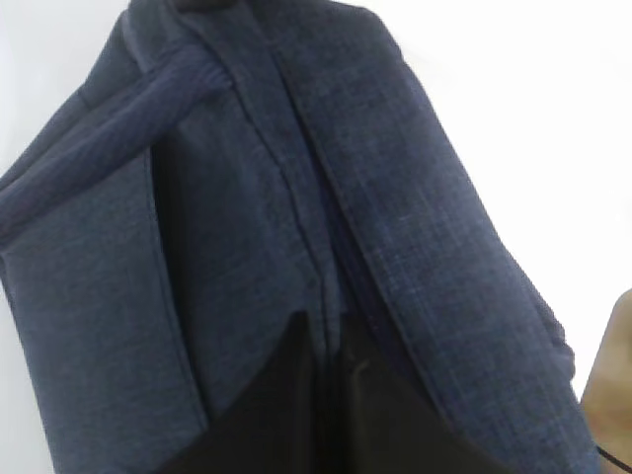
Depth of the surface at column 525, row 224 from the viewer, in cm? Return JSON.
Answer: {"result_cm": 38.9}
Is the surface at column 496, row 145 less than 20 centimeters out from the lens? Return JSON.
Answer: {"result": false}
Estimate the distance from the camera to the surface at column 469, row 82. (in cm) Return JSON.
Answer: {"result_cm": 42.2}
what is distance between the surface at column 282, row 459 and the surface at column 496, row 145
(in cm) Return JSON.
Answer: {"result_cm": 38.9}
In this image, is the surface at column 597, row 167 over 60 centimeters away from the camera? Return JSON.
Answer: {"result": false}
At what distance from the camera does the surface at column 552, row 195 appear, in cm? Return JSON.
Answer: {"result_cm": 40.8}
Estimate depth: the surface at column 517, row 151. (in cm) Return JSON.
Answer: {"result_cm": 41.2}
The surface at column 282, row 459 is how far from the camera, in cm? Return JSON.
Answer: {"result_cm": 6.3}
